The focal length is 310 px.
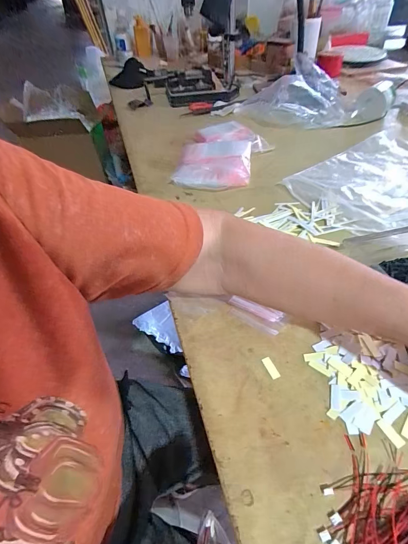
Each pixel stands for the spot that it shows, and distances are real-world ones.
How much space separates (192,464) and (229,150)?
2.159ft

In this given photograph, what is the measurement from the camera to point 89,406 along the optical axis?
0.909 feet

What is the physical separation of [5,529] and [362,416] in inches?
12.57

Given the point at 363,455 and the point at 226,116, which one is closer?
the point at 363,455

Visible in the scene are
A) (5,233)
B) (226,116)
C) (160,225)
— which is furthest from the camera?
(226,116)

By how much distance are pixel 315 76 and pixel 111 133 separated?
53.01 inches

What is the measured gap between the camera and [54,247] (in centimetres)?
22.6

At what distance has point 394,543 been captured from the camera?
226 mm

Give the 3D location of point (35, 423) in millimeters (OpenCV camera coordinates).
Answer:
(-124, 113, 234)

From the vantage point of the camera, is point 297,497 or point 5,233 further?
point 297,497

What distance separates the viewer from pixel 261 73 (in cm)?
122.8

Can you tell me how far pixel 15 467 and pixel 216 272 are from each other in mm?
223

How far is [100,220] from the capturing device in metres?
0.24

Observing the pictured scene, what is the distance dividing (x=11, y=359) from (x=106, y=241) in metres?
0.10

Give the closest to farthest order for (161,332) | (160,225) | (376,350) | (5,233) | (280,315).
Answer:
(5,233) → (160,225) → (376,350) → (280,315) → (161,332)

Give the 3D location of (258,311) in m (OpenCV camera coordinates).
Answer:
(0.076, 0.055, 0.414)

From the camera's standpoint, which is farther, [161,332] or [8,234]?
[161,332]

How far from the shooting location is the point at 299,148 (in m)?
0.86

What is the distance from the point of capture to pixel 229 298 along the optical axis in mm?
435

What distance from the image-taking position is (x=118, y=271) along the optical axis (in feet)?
0.86

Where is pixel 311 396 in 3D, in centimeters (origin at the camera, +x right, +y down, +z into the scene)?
(11.9, 13.7, 32.7)

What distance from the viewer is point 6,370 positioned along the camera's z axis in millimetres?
221

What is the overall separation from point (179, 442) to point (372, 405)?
0.36m
